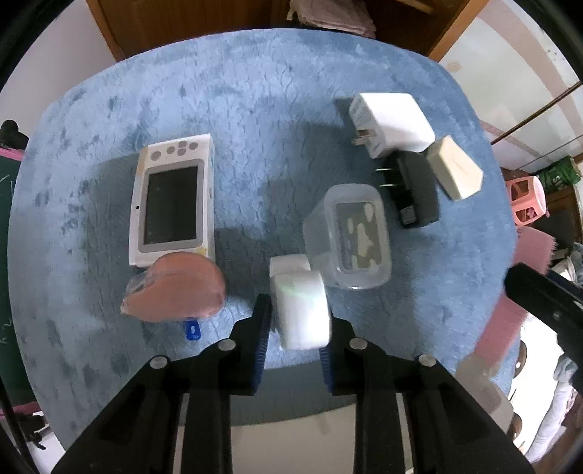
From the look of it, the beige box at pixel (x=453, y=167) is 15 cm from the camera.
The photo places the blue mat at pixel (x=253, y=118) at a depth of 16 cm.
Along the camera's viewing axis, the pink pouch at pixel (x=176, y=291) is 11 cm out.
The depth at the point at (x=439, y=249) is 16 cm.
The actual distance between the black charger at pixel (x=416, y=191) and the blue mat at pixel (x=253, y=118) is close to 14 cm.
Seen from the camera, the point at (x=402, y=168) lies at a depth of 15 cm.
